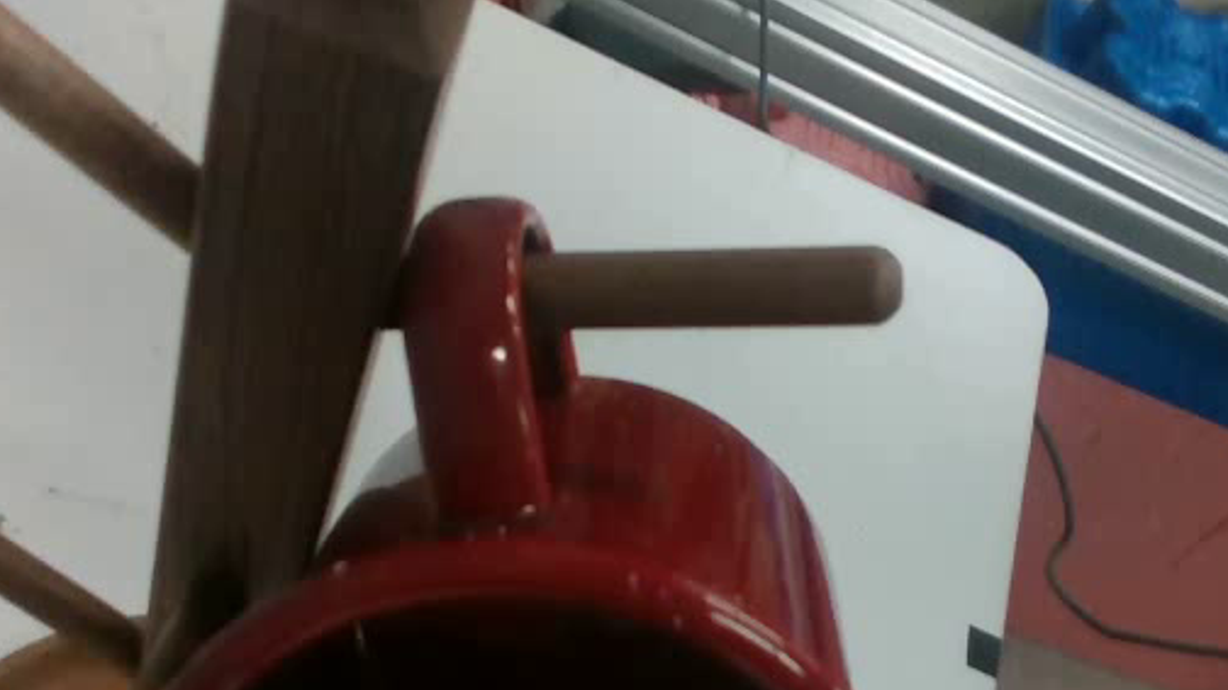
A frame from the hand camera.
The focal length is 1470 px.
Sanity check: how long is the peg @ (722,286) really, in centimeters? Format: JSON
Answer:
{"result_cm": 4.5}
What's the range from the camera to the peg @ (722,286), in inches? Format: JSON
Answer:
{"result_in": 6.9}
